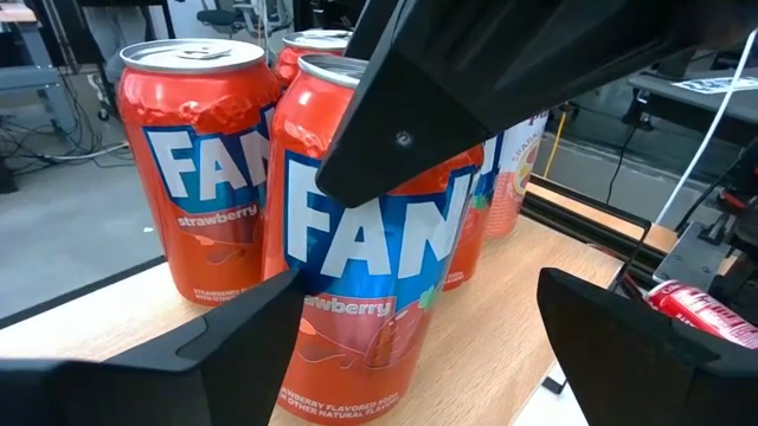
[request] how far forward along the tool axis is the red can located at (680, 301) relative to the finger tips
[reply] around 21.0 centimeters
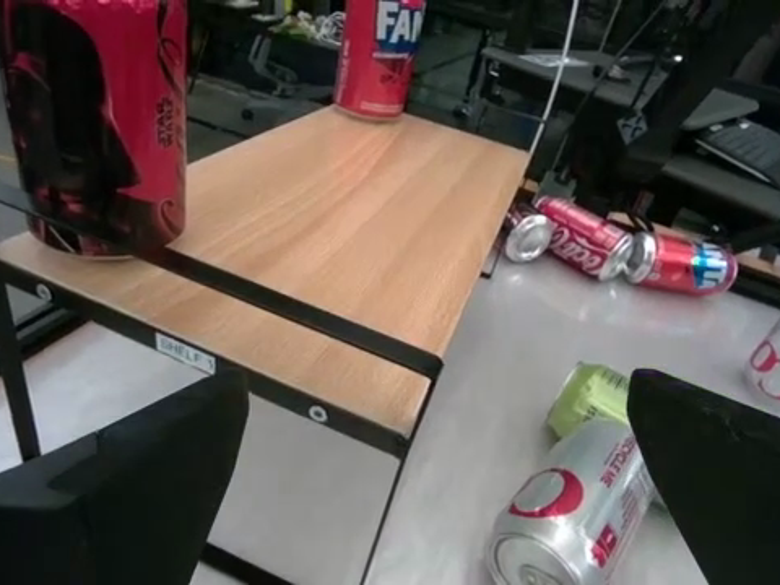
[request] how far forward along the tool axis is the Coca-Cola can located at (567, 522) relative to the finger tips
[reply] around 12.0 centimeters
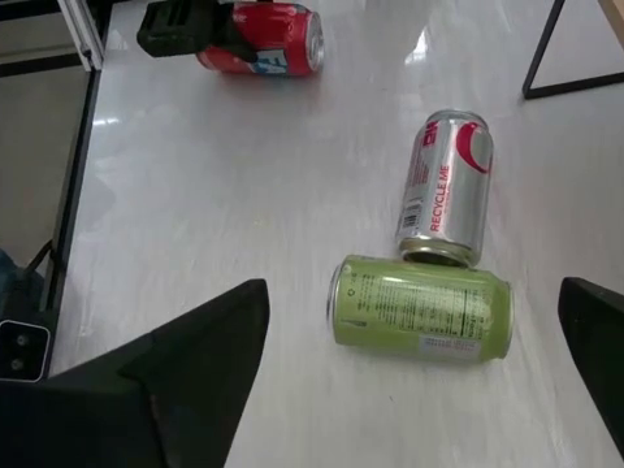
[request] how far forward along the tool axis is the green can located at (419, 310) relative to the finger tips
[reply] around 14.3 centimeters
